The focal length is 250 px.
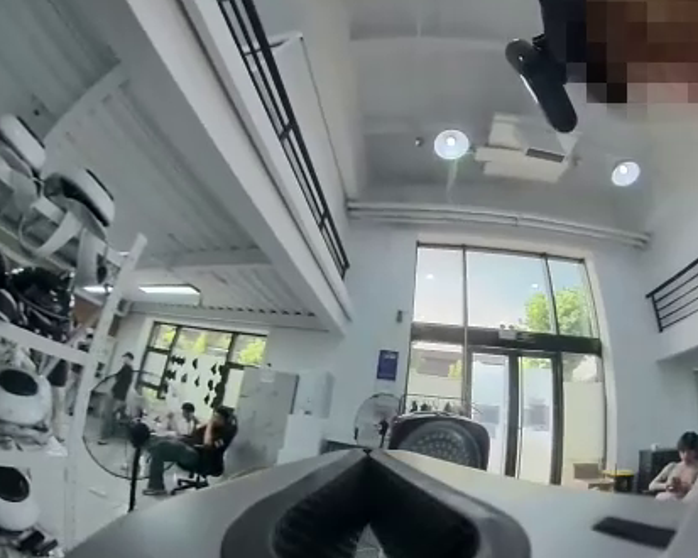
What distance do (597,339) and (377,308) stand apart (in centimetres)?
426.2

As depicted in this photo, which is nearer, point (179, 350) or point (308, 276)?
point (308, 276)

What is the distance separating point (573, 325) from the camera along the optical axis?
12.272 ft

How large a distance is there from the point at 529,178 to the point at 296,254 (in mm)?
4314

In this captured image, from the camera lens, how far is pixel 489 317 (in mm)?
4112

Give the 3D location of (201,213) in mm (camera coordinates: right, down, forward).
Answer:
(-1403, -659, 2301)

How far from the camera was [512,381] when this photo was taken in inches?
137.73

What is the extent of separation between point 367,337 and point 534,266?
3.71 m

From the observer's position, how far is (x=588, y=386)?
3111 millimetres

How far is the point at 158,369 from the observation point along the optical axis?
467.7 centimetres

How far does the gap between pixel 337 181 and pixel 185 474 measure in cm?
502.8

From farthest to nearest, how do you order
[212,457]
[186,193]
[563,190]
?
[563,190] → [212,457] → [186,193]

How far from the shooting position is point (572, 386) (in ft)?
10.49

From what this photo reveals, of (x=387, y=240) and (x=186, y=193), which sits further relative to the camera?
(x=387, y=240)

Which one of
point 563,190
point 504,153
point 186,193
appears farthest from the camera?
point 563,190

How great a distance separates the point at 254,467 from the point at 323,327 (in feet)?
7.85

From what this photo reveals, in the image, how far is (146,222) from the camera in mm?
2421

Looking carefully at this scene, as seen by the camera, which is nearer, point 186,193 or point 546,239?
point 186,193

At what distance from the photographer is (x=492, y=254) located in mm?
4780

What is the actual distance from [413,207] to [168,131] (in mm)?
4115

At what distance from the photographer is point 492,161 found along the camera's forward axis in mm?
3938

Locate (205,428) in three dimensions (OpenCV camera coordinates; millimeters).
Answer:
(-1847, 1810, 2624)

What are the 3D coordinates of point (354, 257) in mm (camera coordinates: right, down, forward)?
(94, -403, 4844)
